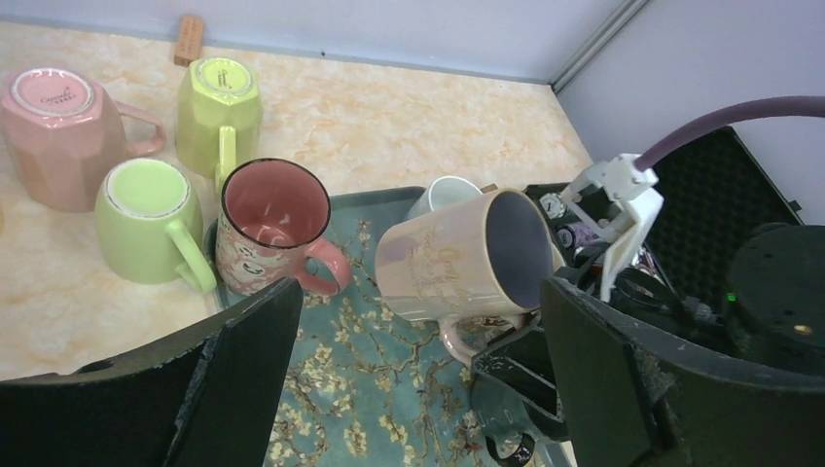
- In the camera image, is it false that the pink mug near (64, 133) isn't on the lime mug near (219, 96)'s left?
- Yes
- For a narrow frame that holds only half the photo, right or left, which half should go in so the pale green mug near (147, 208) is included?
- Left
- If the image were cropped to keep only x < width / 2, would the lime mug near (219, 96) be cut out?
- No
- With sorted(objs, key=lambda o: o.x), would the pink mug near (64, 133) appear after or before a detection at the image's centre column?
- Before
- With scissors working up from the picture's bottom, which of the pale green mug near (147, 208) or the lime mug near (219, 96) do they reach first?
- The pale green mug
